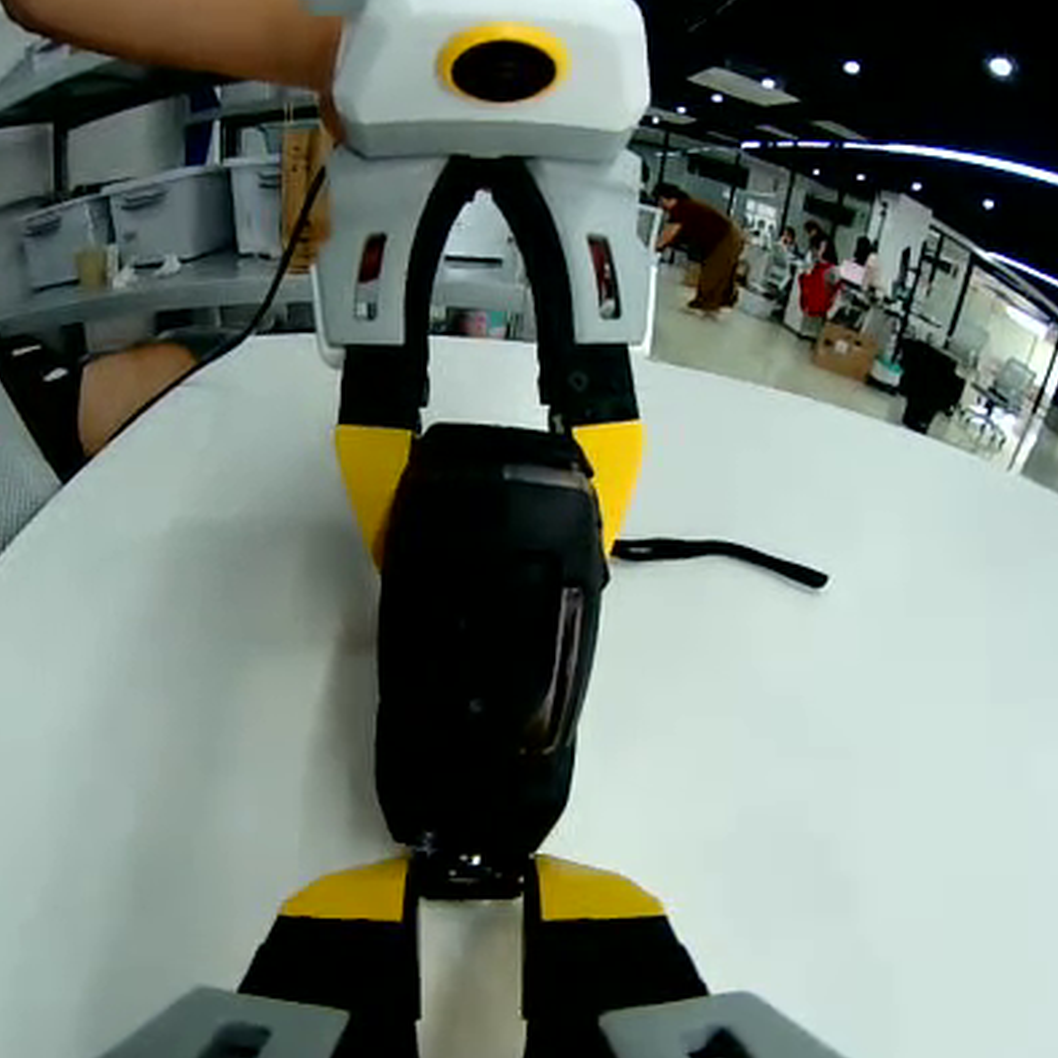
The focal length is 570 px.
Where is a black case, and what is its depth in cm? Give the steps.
Position in the image: (479, 629)
Opposite edges: (376, 659), (591, 665)
Span in the image = sqrt((591 - 376)^2 + (665 - 659)^2) = 215 px
Actual span ≈ 4.1 cm
Depth = focal length * actual span / span in the image = 570 * 4.1 / 215 = 10.9 cm
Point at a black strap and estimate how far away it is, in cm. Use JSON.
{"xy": [731, 549], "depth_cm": 23.6}
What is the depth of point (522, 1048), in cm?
9.5
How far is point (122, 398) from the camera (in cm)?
78.5
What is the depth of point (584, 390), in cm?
14.1
